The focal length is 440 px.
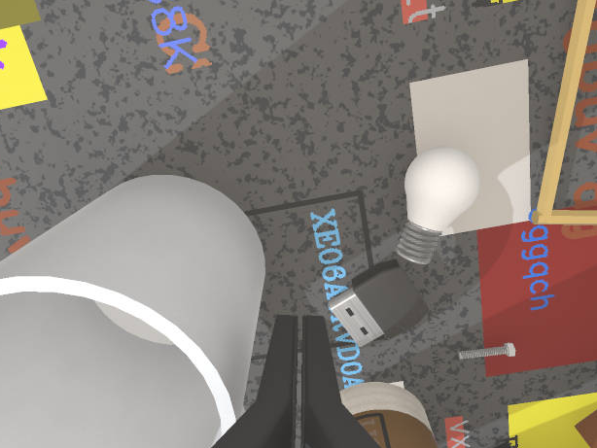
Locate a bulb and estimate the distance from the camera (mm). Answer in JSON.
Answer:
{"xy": [436, 198], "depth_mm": 128}

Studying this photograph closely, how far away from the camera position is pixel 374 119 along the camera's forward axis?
0.463 ft

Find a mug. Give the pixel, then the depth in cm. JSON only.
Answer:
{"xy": [107, 355], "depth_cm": 14.9}

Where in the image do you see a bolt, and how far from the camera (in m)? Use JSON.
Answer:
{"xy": [489, 352], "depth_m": 0.167}

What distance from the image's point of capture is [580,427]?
0.18 m

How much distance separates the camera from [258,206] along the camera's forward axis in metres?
0.15

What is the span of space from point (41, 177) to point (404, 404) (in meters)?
0.15

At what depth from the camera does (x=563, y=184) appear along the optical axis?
5.83 inches

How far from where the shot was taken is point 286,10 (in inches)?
5.14

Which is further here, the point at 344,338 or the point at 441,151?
the point at 344,338

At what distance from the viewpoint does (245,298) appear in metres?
0.12

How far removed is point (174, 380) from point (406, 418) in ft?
0.28

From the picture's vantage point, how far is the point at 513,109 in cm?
14.0

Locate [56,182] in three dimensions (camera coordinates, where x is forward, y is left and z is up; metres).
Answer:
(0.149, 0.082, 0.014)

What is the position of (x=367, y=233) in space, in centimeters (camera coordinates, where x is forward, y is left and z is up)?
(15.4, -2.4, -0.3)

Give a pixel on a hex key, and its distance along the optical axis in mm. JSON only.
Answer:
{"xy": [564, 123], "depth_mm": 137}

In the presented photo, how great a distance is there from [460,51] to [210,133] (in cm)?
8.2

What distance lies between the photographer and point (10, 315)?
0.12m

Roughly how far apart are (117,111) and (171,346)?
86 mm

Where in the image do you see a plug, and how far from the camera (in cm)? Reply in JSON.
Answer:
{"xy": [379, 303], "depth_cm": 15.4}

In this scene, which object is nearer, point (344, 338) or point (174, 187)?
point (174, 187)
